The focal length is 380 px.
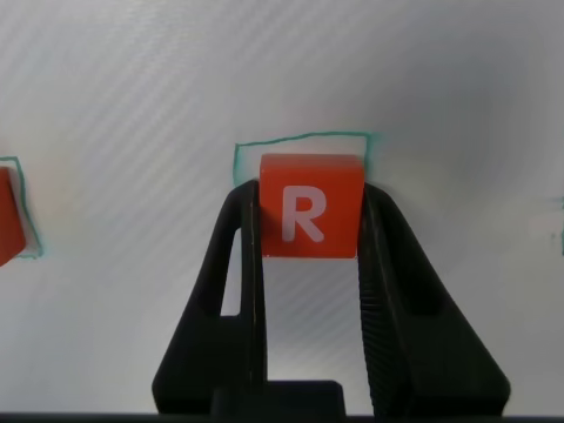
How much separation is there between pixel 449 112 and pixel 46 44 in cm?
12.0

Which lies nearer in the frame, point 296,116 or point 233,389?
point 233,389

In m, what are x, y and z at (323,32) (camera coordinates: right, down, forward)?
(0.012, -0.051, 0.107)

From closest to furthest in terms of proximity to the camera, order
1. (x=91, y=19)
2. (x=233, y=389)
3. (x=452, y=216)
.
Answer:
(x=233, y=389), (x=91, y=19), (x=452, y=216)

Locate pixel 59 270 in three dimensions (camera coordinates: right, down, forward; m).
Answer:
(-0.079, 0.021, 0.132)

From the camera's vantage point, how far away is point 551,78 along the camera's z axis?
0.113 meters

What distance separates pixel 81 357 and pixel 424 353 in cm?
13.4

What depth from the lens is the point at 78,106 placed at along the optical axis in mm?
112

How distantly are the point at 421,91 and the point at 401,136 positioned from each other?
0.047 ft

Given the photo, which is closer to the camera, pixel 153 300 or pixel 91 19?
pixel 91 19

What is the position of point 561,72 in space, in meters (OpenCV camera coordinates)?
(0.082, -0.041, 0.113)

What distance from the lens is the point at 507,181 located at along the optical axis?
125mm

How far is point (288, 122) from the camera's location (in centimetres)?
11.6

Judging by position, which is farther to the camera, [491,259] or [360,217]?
[491,259]

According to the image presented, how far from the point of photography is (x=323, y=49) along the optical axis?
109 mm

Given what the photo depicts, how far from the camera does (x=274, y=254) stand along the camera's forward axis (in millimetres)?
115

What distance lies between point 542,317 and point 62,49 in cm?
18.7

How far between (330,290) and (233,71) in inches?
3.21

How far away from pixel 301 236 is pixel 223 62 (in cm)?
5.5

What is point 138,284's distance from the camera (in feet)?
0.444

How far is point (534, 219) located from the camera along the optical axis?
0.130m

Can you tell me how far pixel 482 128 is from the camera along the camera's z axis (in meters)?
0.118

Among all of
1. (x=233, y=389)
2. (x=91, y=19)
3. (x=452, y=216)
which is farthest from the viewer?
(x=452, y=216)
